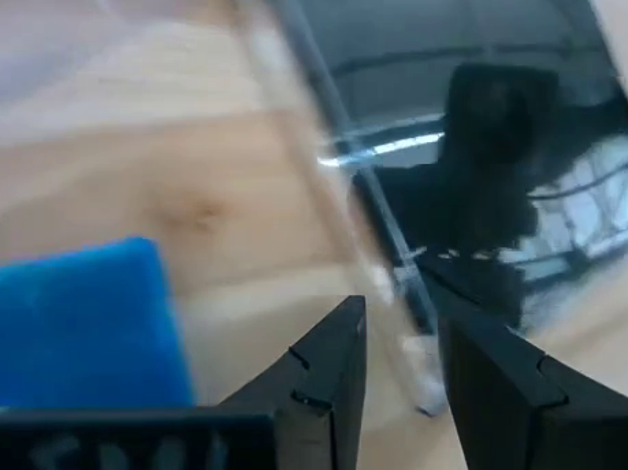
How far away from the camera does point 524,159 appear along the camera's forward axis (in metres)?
0.16

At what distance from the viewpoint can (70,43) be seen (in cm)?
11.0

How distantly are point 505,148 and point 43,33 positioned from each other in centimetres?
14.2

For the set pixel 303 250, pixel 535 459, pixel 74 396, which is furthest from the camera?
pixel 303 250

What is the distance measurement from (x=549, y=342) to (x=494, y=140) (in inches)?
3.19

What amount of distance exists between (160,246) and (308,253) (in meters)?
0.04

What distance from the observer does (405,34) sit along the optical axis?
0.472 ft

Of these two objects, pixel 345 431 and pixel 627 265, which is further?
pixel 627 265

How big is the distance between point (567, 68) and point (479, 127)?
0.197ft

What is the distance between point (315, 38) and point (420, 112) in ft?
0.13

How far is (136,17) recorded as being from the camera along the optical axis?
0.381ft

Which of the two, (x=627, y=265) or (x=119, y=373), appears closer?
(x=119, y=373)

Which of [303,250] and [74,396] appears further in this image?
[303,250]

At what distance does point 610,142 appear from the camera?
0.18 metres

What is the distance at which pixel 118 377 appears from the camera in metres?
0.10

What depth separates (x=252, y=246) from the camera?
12.4 cm

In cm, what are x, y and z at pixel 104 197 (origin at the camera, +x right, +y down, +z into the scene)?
(-4.9, -0.9, 11.1)

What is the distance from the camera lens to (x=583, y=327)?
0.558 ft

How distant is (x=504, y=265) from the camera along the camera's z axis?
0.15 meters

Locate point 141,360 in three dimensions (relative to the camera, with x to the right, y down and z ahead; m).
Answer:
(-0.037, 0.027, 0.099)

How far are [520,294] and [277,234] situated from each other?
0.09 metres

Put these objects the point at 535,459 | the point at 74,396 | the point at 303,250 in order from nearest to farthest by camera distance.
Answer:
1. the point at 535,459
2. the point at 74,396
3. the point at 303,250

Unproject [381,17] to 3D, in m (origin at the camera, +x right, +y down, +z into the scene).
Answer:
(0.022, -0.071, 0.142)
